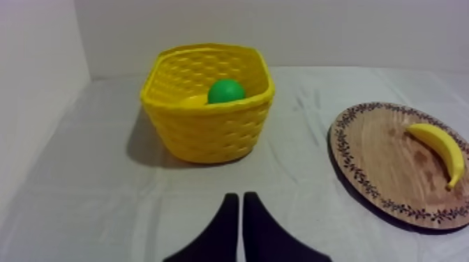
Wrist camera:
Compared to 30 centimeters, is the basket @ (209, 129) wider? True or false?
False.
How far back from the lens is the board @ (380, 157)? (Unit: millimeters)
About 404 millimeters.
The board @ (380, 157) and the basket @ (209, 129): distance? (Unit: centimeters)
About 28.6 centimeters.
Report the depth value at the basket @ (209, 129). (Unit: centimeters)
About 35.7 centimeters.
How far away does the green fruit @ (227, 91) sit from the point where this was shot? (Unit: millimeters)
About 475 millimeters.
